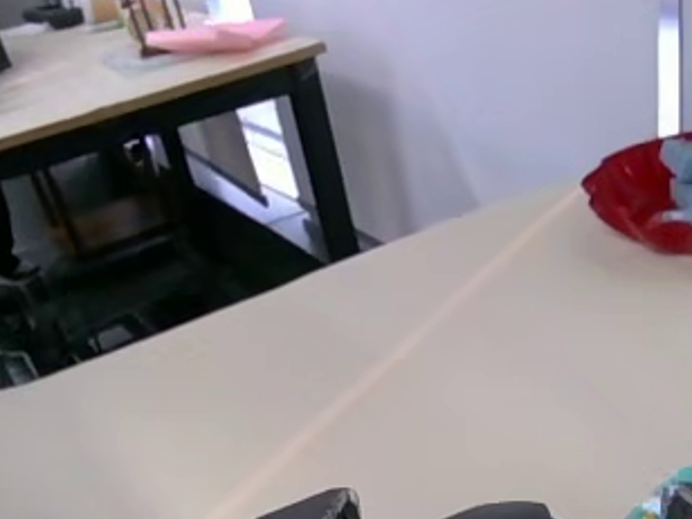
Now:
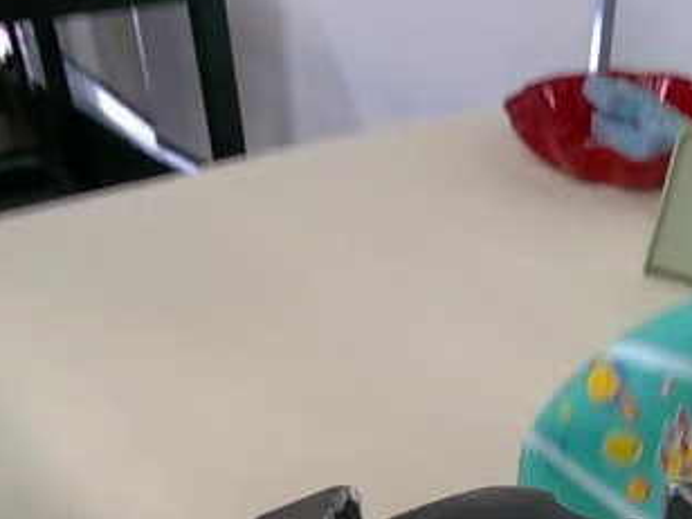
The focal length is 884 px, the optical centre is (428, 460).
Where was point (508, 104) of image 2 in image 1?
[586, 181]
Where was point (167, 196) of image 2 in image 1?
[286, 301]
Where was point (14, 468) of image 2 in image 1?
out of view
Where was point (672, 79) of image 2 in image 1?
out of view
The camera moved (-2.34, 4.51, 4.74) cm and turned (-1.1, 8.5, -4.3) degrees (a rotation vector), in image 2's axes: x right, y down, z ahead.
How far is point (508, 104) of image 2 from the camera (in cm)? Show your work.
Match in image 1: (586, 181)
Lens distortion: small
With the camera's turn undone = (586, 181) rotated by (1.1, -8.5, 4.3) degrees = (475, 175)
Disparity in y = 175 - 104 = 71 px
Pixels from centre = 175 - 460 = -285 px
Depth = (focal length * move down - pixels from centre * move ahead) / disparity = (884 * 4.51 - (-285) * 4.74) / 71 = (3986.84 - (-1350.9)) / 71 = 5337.74 / 71 = 75.2 cm
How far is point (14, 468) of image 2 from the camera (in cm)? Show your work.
Match in image 1: out of view, so can't triangulate
Depth by eye: about 44.5 cm
